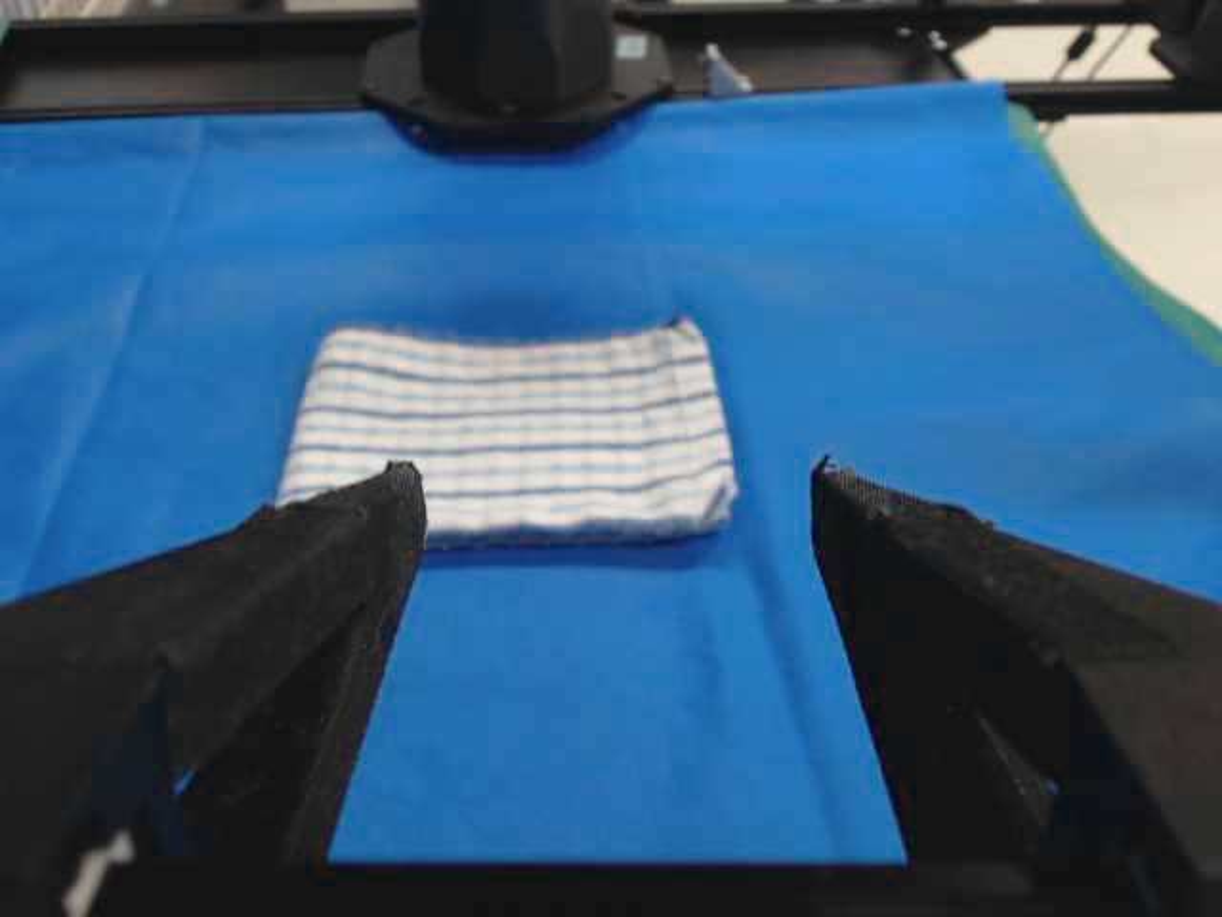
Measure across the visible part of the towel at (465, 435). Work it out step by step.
Real size ≈ 18.4 cm
Endpoints: (293, 439), (726, 429)
Size in pixels = sqrt((726 - 293)^2 + (439 - 429)^2) = 433 px
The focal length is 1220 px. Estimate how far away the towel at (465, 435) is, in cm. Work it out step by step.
Distance = focal length * real size / size in pixels = 1220 * 18.4 / 433 = 51.8 cm
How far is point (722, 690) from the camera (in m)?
0.42
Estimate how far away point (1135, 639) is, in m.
0.09
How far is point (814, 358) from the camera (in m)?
0.57
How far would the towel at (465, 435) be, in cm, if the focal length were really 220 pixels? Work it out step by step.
Distance = focal length * real size / size in pixels = 220 * 18.4 / 433 = 9.3 cm
